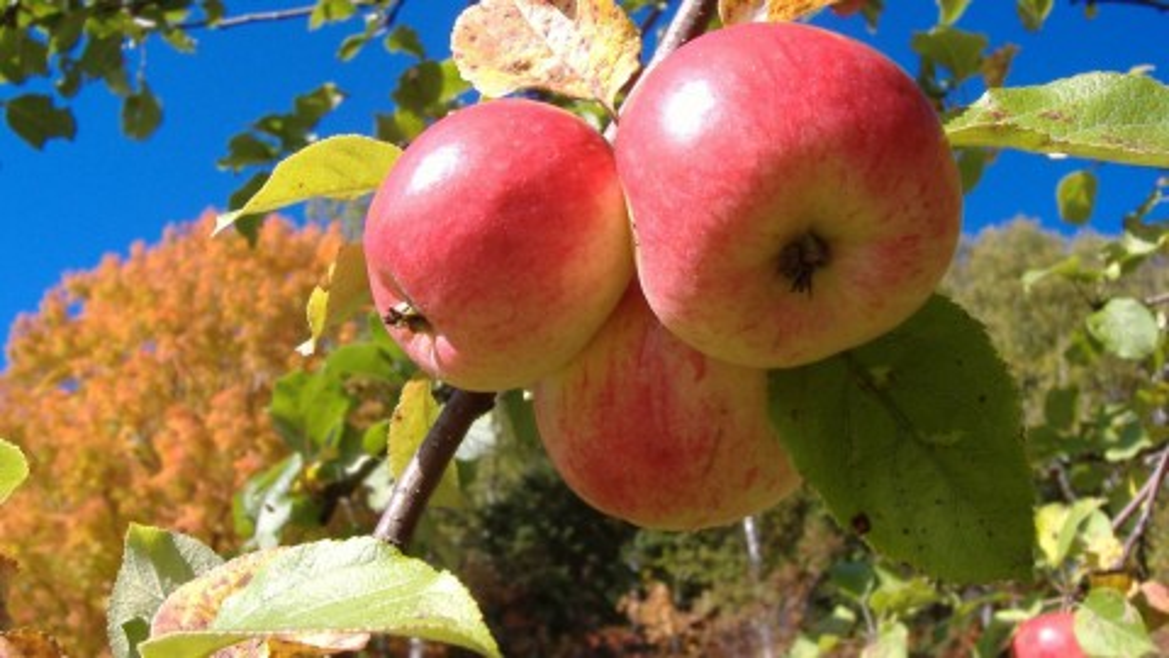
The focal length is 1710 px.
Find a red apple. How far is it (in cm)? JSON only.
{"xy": [785, 193], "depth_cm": 33.4}
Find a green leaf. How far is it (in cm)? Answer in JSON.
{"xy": [916, 447], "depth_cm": 37.0}
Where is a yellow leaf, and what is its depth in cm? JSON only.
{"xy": [322, 174], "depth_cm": 39.4}
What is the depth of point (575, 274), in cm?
36.0
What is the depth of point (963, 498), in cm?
37.1
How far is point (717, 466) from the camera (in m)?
0.385
